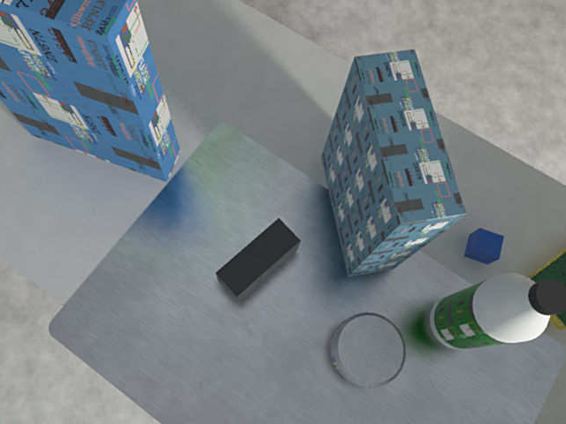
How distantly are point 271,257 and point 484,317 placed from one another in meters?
0.24

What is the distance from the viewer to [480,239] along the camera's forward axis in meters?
0.64

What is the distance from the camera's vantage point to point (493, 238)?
63.8 centimetres

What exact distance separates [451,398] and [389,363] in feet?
0.32

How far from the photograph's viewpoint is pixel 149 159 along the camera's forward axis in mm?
604

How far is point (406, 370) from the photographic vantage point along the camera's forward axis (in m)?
0.61

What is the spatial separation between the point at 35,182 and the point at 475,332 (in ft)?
1.88

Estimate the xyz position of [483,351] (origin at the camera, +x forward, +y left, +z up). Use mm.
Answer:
(623, -249, -173)

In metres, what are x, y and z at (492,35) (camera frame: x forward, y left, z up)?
(1.938, -0.808, 0.683)

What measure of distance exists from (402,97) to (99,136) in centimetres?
35.6

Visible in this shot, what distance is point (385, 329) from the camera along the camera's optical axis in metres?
0.59

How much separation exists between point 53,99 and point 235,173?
0.25 m

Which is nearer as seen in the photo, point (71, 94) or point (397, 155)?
point (397, 155)

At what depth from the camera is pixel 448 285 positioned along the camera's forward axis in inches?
25.45

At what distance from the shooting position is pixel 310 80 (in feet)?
2.40

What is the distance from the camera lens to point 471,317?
1.691ft

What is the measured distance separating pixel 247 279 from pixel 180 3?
457mm

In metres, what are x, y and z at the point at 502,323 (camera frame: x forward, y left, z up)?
(0.476, -0.208, -0.106)

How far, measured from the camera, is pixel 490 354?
62.2 cm

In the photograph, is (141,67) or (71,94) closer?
(141,67)
